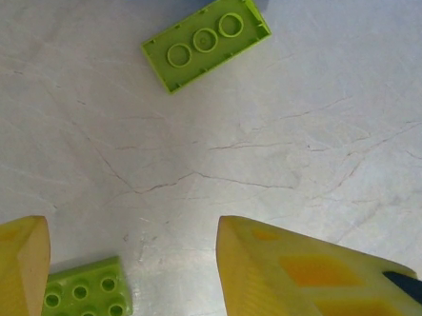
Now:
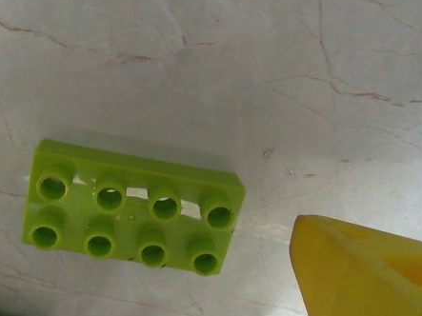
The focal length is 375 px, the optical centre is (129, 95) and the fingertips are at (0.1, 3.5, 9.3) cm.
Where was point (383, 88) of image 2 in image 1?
[161, 181]
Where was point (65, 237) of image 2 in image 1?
out of view
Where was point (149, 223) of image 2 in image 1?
[81, 303]
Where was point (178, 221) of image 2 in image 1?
[95, 294]
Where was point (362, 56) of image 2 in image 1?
[140, 172]
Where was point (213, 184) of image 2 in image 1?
[105, 267]
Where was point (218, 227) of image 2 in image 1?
[110, 290]
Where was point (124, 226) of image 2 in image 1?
[69, 310]
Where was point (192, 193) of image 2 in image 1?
[95, 277]
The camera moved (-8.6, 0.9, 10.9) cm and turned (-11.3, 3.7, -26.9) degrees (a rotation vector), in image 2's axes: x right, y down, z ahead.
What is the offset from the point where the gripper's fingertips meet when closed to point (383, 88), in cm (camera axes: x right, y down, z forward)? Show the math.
Same point in image 1: (161, 181)
Lens distortion: small
Corrected for the turn = (161, 181) rotated by (11.3, -3.7, 26.9) degrees = (113, 108)
Disparity in x = 113 - 383 = -270 px
Pixels from centre = 113 - 129 = -16 px
Depth = (focal length · move right - pixels from centre · move ahead) / disparity = (375 · (-8.6) - (-16) · 10.9) / (-270) = (-3225 - (-174.4)) / (-270) = -3050.6 / (-270) = 11.3 cm
Right of the camera = (x - centre x) · depth / focal length = (383 - 129) · 11.3 / 375 = 7.7 cm
Down from the camera = (y - centre y) · depth / focal length = (88 - 95) · 11.3 / 375 = -0.2 cm
From the fingertips = (right, down, depth) - fingertips = (7.7, -0.2, 11.3) - (0.1, 3.5, 9.3) = (7.6, -3.7, 2.0) cm
Would the fingertips close on that exact spot? no
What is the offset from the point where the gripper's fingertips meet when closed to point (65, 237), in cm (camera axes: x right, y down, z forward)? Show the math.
Same point in image 1: out of view, so can't triangulate
Depth by eye ≈ 11.2 cm
Right of the camera = (x - centre x) · depth / focal length = (65 - 129) · 11.2 / 375 = -1.9 cm
Down from the camera = (y - centre y) · depth / focal length = (237 - 95) · 11.2 / 375 = 4.2 cm
From the fingertips = (right, down, depth) - fingertips = (-1.9, 4.2, 11.2) - (0.1, 3.5, 9.3) = (-2.0, 0.7, 1.9) cm
Would the fingertips close on that exact spot? maybe
